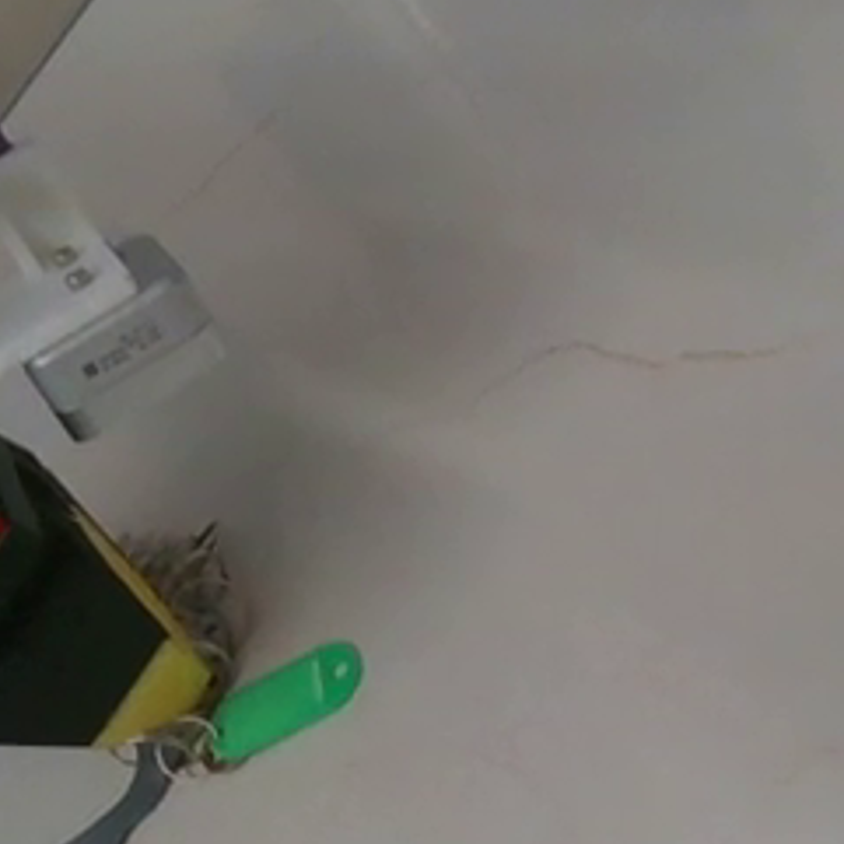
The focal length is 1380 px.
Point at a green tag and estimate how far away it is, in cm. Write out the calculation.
Location: (316, 684)
Opposite edges: (214, 738), (362, 664)
Span in pixels = √((362 − 214)² + (738 − 664)²) = 165 px
Physical span ≈ 4.7 cm
Distance = focal length × physical span / span in pixels = 1380 × 4.7 / 165 = 39.3 cm
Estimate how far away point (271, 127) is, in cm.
52.6
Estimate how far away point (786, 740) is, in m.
0.294
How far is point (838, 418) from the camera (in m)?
0.326
